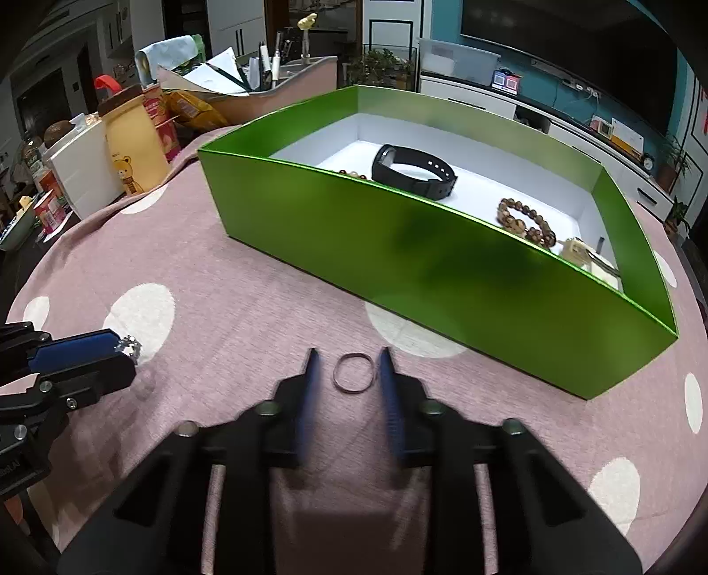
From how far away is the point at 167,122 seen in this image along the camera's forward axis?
0.903 feet

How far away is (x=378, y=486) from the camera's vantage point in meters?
0.092

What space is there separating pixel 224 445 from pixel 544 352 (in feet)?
0.443

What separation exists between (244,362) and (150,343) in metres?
0.069

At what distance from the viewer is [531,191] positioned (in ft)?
0.731

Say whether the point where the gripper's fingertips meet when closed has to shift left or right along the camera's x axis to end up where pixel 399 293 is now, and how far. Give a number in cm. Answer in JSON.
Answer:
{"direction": "right", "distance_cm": 2.3}

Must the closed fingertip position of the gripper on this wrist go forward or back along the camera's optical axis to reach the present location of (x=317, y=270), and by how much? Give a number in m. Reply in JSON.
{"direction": "forward", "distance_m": 0.027}

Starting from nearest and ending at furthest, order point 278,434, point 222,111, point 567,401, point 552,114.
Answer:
point 278,434, point 567,401, point 222,111, point 552,114

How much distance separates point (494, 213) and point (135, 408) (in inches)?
11.64

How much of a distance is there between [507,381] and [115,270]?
11.75 inches

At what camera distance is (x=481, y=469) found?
93 mm

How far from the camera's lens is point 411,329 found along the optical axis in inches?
5.54

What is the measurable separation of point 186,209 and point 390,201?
21.3 cm

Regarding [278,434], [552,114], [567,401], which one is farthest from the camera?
[552,114]

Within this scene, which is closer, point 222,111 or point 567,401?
point 567,401

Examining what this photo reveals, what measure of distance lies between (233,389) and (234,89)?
0.379 metres

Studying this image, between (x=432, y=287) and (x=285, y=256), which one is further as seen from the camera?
(x=285, y=256)

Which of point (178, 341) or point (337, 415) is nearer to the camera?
point (337, 415)

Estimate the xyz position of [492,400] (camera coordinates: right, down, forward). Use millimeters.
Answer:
(71, 56, 114)

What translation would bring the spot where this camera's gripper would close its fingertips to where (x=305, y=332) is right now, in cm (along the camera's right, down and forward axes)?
(-2.5, -1.3, 1.1)

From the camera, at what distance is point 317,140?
232mm

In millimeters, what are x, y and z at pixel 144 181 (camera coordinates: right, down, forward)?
(-249, -127, 241)

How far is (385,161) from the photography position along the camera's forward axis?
0.214m

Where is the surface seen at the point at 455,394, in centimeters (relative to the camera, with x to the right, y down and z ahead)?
(5.0, 5.2, 11.7)

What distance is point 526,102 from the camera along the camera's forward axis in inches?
42.00

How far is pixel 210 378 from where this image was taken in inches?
4.82

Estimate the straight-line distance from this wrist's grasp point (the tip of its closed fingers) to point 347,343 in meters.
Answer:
0.011
